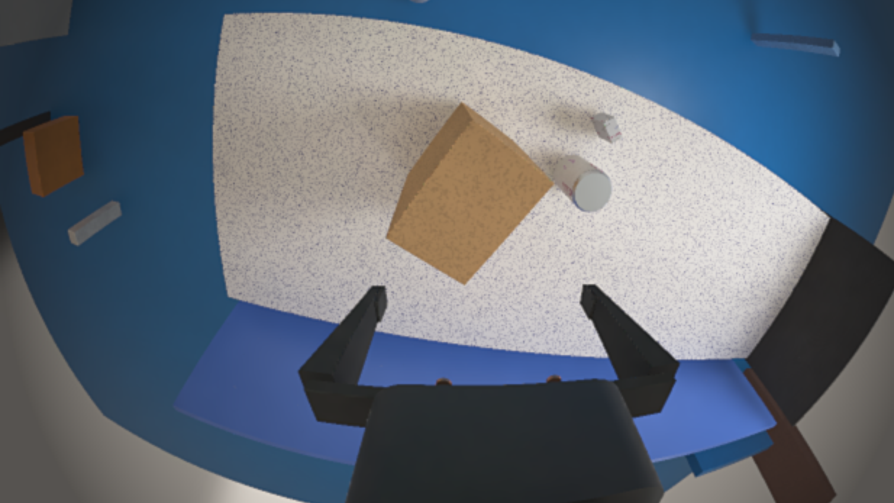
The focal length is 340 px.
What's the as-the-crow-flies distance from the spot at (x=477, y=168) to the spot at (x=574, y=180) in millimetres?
234 mm

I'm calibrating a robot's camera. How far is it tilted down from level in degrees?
60°

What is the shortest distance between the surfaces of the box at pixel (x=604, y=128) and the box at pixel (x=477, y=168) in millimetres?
153 mm

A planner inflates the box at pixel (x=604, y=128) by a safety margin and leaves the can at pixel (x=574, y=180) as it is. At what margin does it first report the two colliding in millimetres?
50 mm

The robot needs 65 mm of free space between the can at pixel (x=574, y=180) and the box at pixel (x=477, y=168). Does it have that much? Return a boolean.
True

